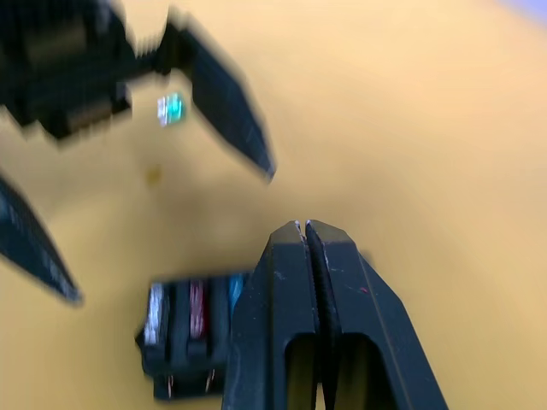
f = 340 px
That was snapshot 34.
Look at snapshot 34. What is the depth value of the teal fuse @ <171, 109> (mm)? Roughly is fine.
215 millimetres
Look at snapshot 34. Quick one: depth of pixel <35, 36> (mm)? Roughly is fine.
112 millimetres
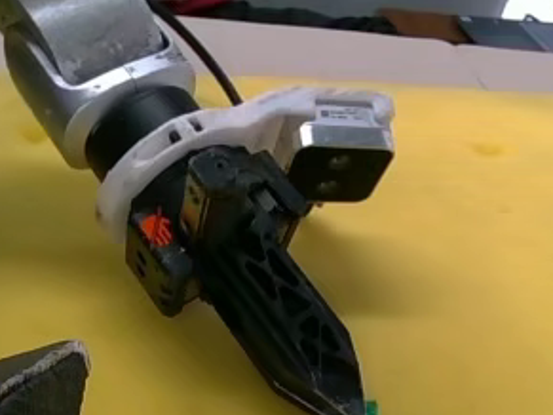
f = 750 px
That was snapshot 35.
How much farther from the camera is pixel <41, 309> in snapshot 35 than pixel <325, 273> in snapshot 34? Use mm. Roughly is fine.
207 millimetres
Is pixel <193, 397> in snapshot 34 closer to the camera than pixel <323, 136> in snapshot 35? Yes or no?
yes
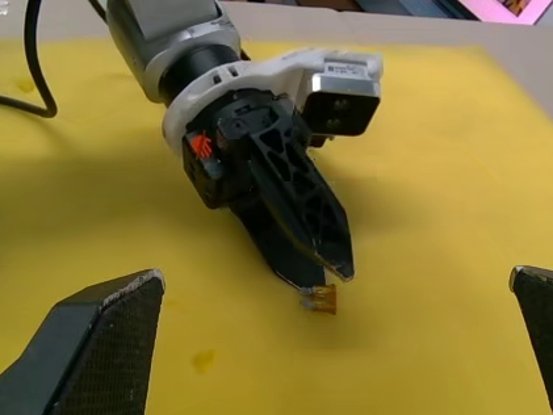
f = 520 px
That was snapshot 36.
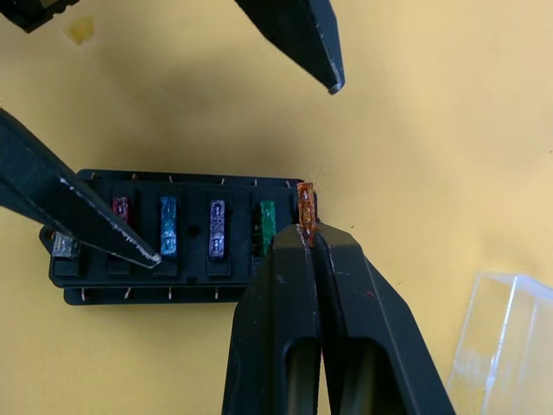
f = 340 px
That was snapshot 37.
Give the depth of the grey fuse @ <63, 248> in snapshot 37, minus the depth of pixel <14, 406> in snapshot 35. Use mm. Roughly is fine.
33 millimetres
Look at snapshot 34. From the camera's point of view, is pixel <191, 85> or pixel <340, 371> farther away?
pixel <191, 85>
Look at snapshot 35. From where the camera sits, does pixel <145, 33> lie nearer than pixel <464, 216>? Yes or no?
yes
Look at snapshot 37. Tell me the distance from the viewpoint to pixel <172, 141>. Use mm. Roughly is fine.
149 millimetres
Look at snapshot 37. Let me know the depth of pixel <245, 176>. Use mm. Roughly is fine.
148 millimetres
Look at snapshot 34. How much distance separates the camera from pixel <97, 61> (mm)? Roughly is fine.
131 millimetres
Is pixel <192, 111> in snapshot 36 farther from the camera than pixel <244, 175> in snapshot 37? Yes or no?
yes
